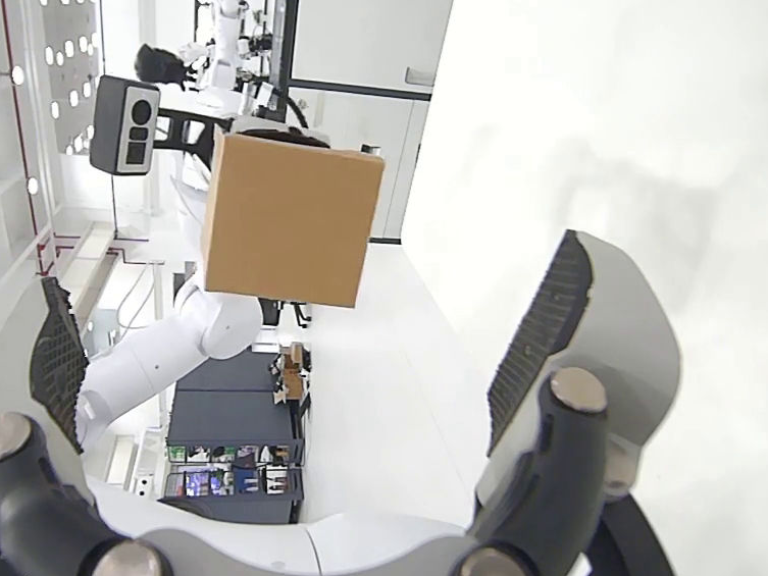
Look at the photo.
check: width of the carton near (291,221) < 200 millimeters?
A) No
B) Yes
B)
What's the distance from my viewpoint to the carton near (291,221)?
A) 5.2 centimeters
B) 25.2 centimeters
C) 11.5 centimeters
B)
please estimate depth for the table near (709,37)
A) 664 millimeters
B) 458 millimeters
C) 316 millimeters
C)
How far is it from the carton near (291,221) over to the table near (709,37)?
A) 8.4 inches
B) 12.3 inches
B)
